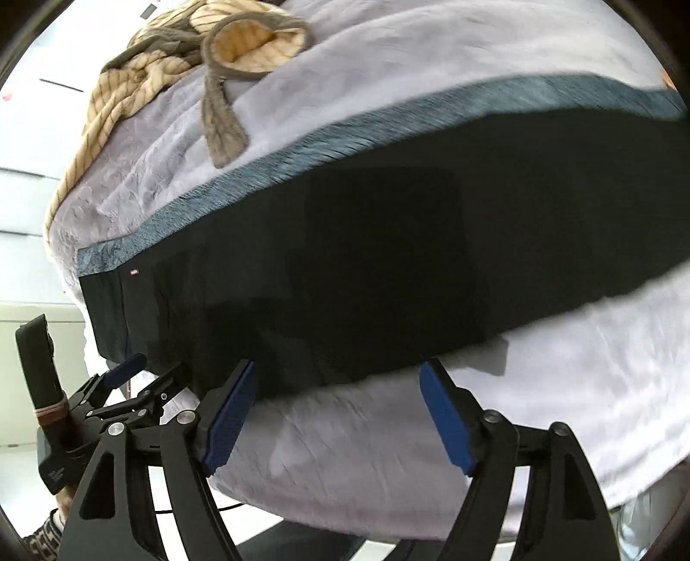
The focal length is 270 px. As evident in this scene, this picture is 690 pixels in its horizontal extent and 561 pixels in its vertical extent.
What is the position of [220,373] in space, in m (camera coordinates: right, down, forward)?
(-0.108, 0.072, 0.214)

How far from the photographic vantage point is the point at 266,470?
0.637ft

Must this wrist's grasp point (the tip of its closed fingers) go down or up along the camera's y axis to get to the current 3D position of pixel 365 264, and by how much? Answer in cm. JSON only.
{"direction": "up", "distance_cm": 5.4}

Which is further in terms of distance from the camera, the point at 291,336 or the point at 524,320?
the point at 291,336

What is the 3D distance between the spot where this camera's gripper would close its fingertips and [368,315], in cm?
4.2

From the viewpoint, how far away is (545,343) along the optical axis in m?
0.12

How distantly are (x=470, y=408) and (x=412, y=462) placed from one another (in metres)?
0.10

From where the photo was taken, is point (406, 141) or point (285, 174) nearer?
point (406, 141)

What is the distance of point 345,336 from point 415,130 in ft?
0.49

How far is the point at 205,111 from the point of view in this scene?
22.1cm

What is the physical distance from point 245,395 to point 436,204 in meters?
0.14

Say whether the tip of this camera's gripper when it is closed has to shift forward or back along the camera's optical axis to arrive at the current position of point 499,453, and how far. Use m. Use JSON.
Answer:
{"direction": "back", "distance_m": 0.077}

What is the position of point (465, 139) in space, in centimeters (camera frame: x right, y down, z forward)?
(8.2, -10.0, 13.8)

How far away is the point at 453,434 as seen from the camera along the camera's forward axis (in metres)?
0.07

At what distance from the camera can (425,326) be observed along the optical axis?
147mm

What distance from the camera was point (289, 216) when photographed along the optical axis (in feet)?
0.62

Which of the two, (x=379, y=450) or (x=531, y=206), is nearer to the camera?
(x=531, y=206)

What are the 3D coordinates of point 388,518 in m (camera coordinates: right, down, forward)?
(0.036, 0.171, 0.146)

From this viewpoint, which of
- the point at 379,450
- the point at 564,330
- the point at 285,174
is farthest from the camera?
the point at 285,174

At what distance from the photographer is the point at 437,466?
139 millimetres

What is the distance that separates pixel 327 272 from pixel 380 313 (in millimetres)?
45

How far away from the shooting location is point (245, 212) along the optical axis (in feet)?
0.69

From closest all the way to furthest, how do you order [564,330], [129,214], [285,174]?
[564,330] < [285,174] < [129,214]

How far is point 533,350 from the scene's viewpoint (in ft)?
0.39

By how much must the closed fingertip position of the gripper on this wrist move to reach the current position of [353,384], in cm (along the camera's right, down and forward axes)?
(0.7, 2.3, 3.6)

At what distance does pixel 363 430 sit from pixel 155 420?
142 millimetres

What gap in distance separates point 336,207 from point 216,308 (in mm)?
136
